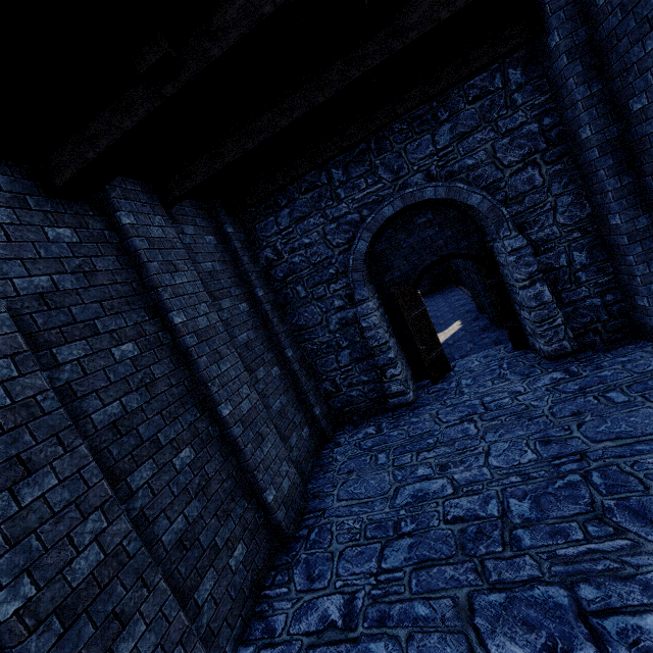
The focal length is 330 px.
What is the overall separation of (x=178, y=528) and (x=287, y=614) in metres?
1.71

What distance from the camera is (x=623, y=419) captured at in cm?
447

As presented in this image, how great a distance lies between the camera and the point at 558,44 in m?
5.04

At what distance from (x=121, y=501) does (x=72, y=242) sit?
295 centimetres

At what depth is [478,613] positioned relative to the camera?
306 cm

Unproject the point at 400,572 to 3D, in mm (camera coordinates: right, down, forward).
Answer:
(858, 2860, 3789)

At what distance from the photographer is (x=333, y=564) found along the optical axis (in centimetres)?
432

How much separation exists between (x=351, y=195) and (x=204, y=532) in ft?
20.8

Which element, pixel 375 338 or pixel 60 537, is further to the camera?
pixel 375 338

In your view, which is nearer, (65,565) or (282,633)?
(65,565)

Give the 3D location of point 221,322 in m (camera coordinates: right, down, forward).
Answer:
(-1.88, -0.06, 5.87)

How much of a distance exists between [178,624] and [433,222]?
8135 mm

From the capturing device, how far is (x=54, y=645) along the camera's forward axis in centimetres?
232

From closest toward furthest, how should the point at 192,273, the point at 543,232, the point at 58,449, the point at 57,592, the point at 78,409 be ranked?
the point at 57,592, the point at 58,449, the point at 78,409, the point at 192,273, the point at 543,232

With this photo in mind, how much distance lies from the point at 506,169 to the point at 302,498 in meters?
7.08

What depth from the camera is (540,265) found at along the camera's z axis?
637cm

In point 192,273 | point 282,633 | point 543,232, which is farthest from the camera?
point 543,232

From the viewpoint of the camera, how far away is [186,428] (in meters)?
4.30

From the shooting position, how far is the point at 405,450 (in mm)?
6035

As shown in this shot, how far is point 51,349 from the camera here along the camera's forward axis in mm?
3205

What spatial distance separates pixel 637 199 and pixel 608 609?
224 inches

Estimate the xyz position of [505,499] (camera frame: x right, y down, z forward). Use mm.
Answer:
(2249, 2173, 4102)
